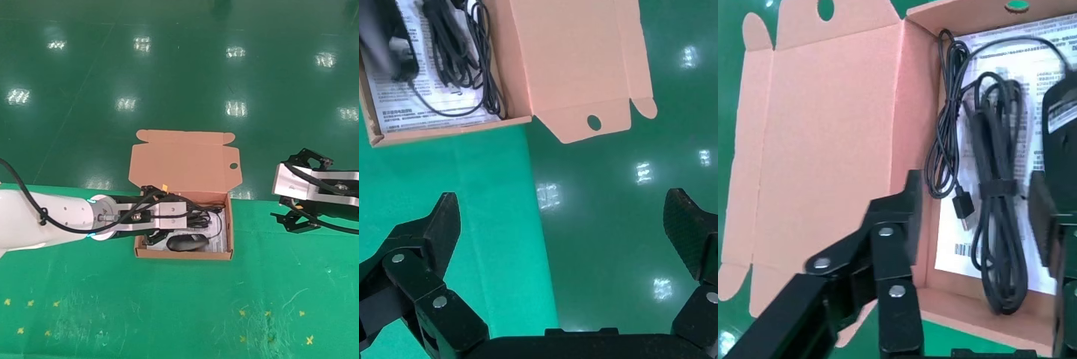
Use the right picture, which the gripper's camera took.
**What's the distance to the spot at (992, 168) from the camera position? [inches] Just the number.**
10.7

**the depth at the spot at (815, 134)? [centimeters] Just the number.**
36.3

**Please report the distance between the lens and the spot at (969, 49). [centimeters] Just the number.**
30.3

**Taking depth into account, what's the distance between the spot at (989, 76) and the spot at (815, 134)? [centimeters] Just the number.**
17.0

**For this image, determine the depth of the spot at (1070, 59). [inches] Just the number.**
9.7

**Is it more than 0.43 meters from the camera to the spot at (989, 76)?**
no

